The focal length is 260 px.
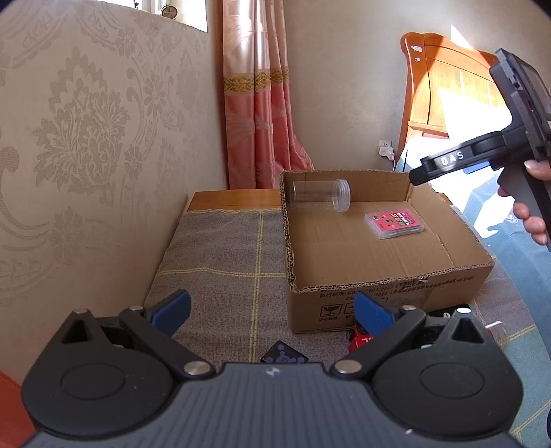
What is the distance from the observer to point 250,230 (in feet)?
1.307

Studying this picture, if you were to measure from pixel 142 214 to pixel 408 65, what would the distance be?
143.4 cm

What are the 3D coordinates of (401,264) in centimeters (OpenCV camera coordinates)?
(17.4, 4.4, 31.4)

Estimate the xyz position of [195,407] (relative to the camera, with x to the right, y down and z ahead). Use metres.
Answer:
(-0.017, 0.038, 0.044)

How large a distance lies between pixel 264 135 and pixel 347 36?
85.8cm

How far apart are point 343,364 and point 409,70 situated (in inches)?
58.74

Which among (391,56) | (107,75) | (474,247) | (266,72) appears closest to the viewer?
(107,75)

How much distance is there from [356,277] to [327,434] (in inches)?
11.04

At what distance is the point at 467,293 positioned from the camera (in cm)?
24.4

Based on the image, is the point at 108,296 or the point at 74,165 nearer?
the point at 74,165

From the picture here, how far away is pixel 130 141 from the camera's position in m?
0.268

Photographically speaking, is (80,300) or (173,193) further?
(173,193)

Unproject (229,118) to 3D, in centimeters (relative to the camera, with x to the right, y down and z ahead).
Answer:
(-14.6, -38.0, 80.0)

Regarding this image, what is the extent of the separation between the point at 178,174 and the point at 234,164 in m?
0.478

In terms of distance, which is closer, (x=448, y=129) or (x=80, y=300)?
(x=80, y=300)

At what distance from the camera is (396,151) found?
1449 millimetres

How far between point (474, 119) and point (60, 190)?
1.716 meters

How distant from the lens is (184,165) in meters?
0.486

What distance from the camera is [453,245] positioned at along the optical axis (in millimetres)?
307

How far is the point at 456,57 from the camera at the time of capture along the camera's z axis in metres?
0.945

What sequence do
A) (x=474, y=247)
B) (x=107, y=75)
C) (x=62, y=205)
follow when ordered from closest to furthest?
(x=62, y=205)
(x=107, y=75)
(x=474, y=247)

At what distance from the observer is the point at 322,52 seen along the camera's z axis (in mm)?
1110

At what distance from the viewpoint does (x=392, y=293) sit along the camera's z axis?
0.740ft
